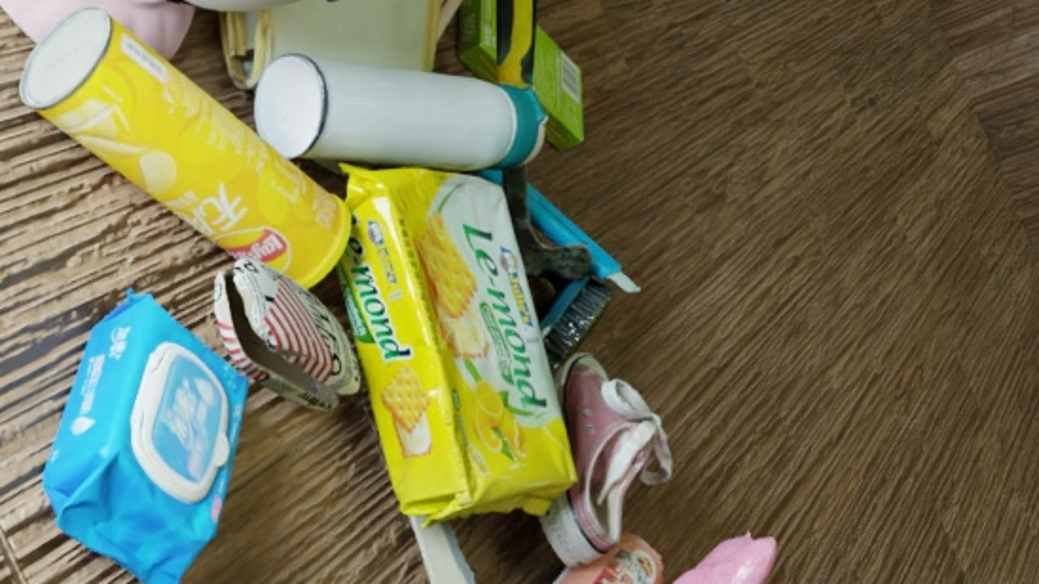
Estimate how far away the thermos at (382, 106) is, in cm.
117.6
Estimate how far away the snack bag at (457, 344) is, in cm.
114.4
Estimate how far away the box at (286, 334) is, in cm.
103.9
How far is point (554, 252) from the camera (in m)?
1.365
